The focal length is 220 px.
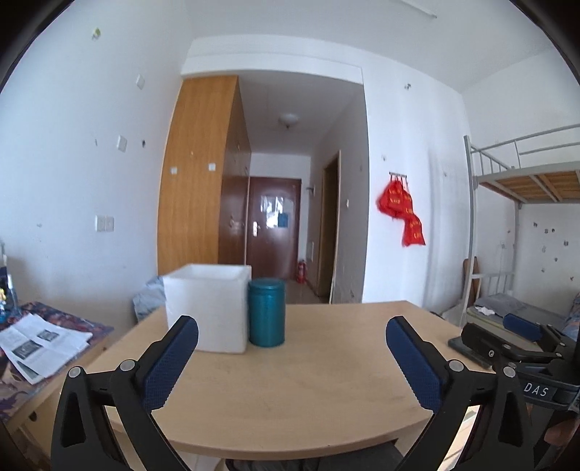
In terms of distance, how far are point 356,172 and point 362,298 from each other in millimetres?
1195

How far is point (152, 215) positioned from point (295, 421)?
192.7cm

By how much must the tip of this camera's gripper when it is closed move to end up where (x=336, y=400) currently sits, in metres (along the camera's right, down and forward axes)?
(0.070, 0.193, 0.152)

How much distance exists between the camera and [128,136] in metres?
1.08

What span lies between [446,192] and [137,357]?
258.7 centimetres

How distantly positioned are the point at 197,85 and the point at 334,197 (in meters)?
2.36

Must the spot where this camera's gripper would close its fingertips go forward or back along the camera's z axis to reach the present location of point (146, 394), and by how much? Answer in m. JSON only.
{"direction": "back", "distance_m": 0.074}

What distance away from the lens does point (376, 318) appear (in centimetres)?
64.4

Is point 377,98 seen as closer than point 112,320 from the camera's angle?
No

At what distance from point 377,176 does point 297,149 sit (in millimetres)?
2539

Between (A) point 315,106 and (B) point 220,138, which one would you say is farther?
(A) point 315,106

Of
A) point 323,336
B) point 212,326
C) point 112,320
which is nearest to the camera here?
point 212,326

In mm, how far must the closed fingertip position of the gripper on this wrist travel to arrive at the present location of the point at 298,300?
3149

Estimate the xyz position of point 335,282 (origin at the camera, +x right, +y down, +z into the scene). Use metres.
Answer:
(0.516, 0.347, 2.549)

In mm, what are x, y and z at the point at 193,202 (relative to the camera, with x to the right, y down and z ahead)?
(-831, -423, 1732)

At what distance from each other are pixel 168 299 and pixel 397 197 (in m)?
1.81

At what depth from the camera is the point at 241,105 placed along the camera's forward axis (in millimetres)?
2138

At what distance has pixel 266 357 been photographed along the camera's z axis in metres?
0.41

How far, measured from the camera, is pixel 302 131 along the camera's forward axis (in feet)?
10.04

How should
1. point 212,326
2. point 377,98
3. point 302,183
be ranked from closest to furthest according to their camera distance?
point 212,326 → point 377,98 → point 302,183

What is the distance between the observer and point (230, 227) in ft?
7.85

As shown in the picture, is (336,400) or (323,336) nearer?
(336,400)

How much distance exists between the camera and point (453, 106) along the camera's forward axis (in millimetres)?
1804

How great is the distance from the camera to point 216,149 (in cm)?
171.0

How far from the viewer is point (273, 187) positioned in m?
4.26

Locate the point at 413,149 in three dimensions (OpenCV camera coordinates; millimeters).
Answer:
(1196, -1009, 1776)

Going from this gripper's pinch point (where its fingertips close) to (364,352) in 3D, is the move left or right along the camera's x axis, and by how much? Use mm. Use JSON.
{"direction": "right", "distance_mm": 161}
